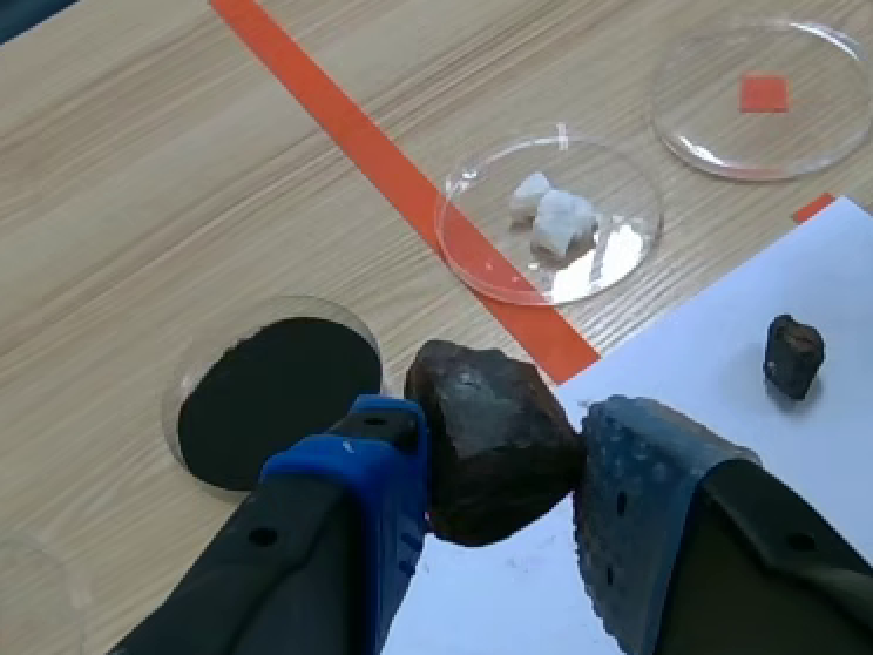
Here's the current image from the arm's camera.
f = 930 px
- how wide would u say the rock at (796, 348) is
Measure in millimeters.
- approximately 18 mm
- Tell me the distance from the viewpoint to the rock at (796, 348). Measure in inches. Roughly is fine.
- approximately 12 in
